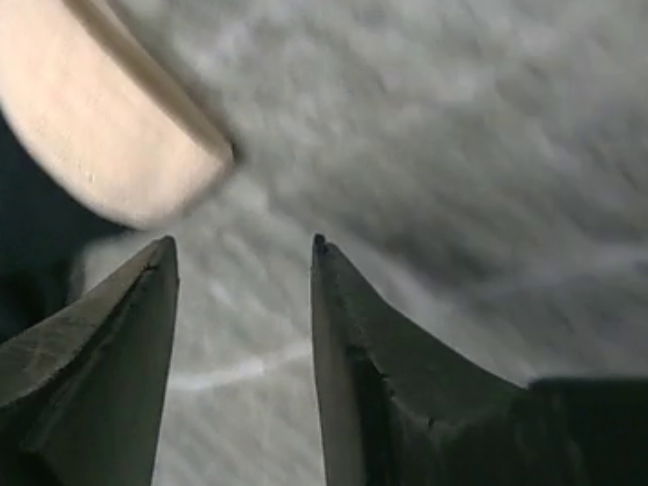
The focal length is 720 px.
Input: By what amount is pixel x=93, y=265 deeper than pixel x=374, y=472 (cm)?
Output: Estimated 16.2 centimetres.
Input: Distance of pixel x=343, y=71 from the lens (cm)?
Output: Pixel x=343, y=71 sits about 14.1 centimetres away.
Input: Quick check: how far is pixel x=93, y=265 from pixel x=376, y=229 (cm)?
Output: The distance is about 11.5 centimetres.
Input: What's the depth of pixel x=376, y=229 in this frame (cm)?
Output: That's 15.8 centimetres.
